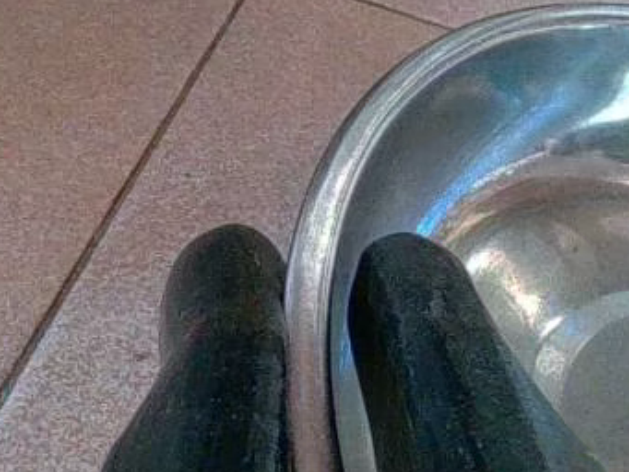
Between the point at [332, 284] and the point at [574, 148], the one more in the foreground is the point at [332, 284].
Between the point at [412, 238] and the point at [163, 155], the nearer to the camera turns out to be the point at [412, 238].
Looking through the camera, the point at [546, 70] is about 15.1 cm away.
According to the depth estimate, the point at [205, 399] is 6.6 cm from the camera.
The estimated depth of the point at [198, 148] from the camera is 16.6 cm.
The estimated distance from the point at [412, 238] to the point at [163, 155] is 8.3 cm.
